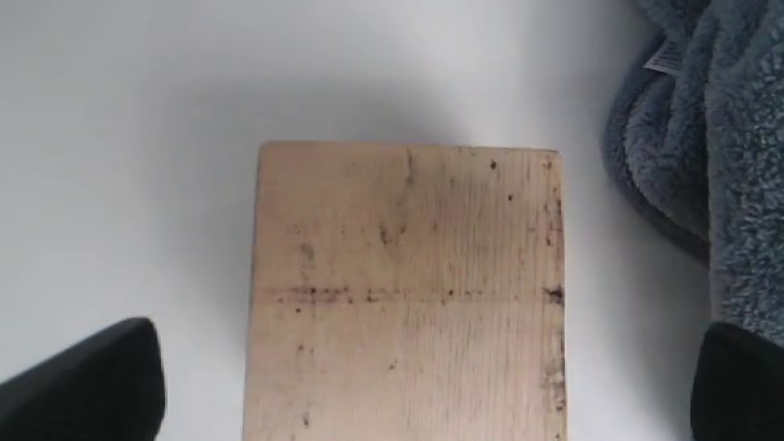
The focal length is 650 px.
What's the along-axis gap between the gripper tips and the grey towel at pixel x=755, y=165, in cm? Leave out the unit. 6.4
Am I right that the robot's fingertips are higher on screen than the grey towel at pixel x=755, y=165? no
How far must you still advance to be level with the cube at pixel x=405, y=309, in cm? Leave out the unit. 3.9
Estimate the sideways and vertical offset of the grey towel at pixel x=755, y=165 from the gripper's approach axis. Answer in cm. right by 8.7 / up by 2.7
